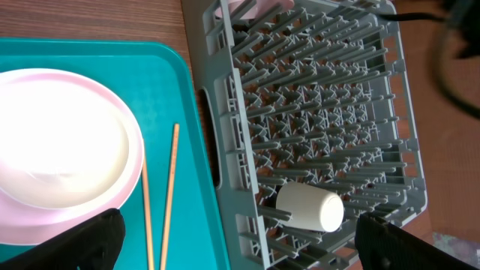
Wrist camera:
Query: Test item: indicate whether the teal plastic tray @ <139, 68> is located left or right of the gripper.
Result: Pretty sure it's left.
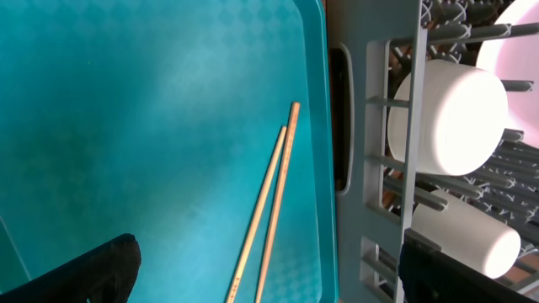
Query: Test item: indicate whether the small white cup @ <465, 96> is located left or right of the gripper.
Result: Pretty sure it's right.
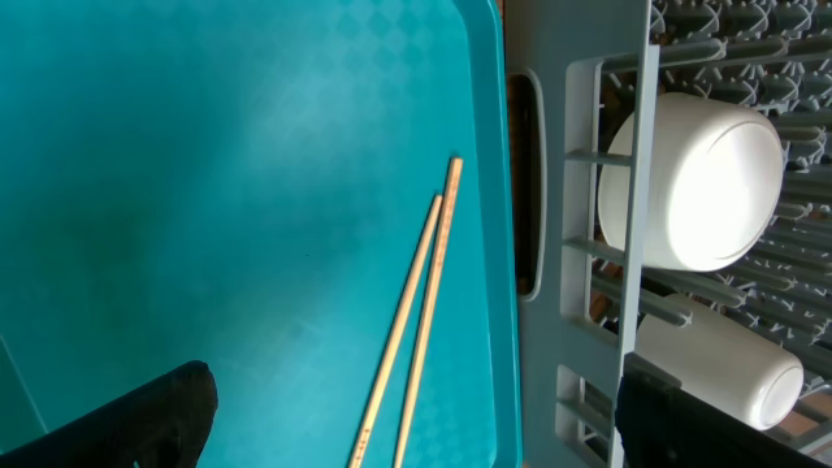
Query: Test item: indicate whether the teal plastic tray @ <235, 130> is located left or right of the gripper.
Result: Pretty sure it's left.
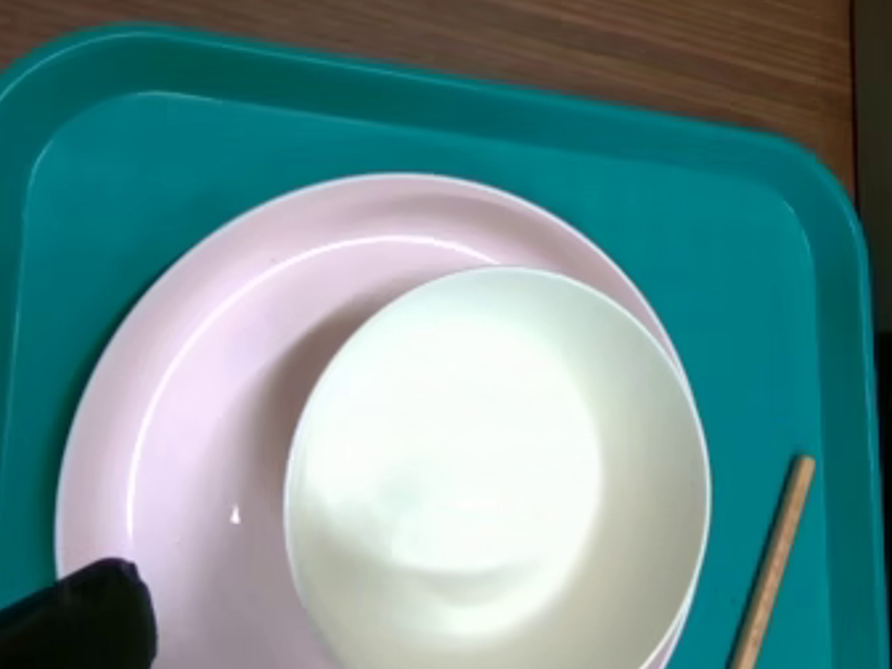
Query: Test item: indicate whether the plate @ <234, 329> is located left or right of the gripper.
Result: Pretty sure it's left.
